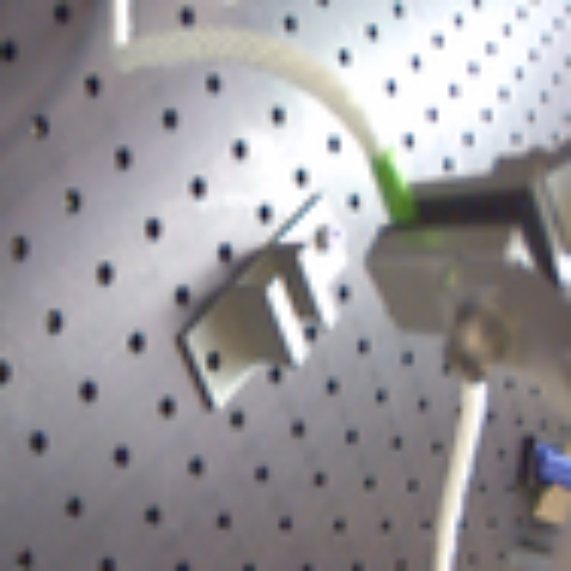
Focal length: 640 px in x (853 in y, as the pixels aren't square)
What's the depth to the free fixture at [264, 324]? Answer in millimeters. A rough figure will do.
262 mm
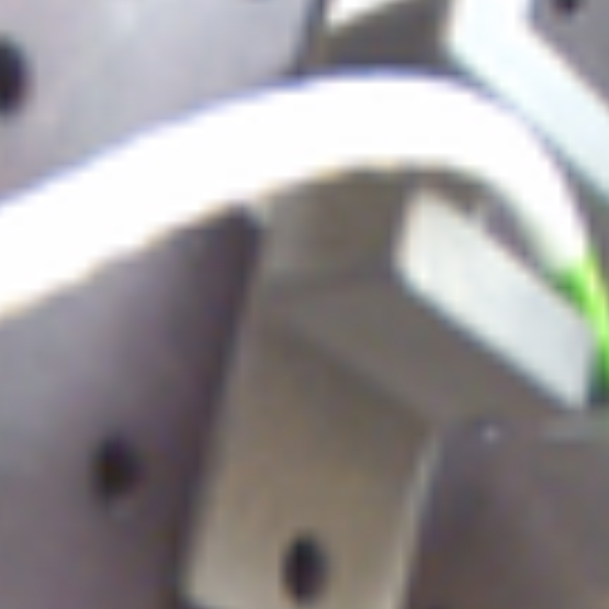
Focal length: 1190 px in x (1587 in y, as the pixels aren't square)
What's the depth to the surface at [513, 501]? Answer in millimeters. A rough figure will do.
160 mm
